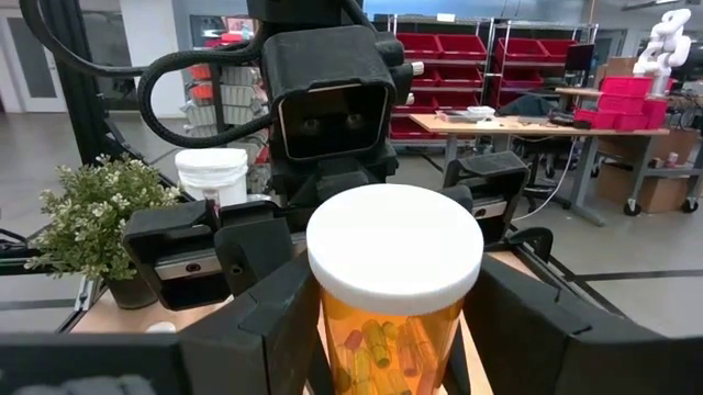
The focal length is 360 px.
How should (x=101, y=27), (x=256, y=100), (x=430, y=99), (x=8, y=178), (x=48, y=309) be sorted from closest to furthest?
(x=48, y=309) < (x=256, y=100) < (x=8, y=178) < (x=430, y=99) < (x=101, y=27)

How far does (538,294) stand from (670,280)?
278.6cm

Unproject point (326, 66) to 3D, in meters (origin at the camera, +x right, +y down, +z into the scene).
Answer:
(-0.010, -0.051, 0.135)

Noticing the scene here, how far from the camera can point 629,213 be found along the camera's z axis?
2.995 m

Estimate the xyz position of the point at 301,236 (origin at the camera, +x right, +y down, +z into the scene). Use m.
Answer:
(-0.024, 0.017, 0.166)

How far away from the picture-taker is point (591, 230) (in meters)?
2.711

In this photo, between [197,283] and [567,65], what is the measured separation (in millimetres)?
4872

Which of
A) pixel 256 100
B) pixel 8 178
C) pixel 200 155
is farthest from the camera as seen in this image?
pixel 8 178

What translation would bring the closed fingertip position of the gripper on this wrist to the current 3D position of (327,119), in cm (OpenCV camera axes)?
(-2.1, -5.2, 3.9)

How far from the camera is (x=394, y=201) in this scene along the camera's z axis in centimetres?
10.2

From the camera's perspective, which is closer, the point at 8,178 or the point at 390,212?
the point at 390,212

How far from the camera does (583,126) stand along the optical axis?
2.557 meters

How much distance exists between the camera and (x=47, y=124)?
5.069 m

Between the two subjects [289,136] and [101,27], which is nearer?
[289,136]

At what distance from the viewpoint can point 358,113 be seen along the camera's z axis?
0.489 feet

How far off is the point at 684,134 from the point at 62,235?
388.4 centimetres

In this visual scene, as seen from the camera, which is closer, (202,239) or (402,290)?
(402,290)

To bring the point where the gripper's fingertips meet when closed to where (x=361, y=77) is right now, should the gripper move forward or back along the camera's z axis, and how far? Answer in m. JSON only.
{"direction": "forward", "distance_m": 0.023}

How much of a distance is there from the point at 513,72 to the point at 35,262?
4722 millimetres

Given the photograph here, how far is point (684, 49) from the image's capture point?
2.555m

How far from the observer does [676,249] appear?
8.019 ft

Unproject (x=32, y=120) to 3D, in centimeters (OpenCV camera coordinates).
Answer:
(-479.6, -119.2, 527.3)

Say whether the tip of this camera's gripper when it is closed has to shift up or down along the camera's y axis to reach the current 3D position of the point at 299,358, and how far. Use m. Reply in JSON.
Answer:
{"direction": "down", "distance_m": 0.017}

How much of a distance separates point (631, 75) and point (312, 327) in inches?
139.48

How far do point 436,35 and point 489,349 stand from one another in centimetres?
434.2

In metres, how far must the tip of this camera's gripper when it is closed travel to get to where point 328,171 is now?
0.070

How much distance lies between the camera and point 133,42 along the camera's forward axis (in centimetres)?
451.8
